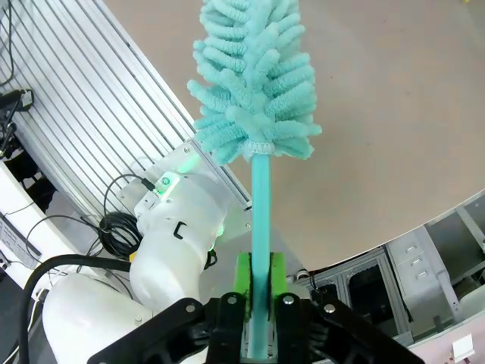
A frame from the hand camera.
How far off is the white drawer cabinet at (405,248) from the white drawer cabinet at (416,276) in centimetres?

19.5

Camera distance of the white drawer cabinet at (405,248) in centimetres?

130.6

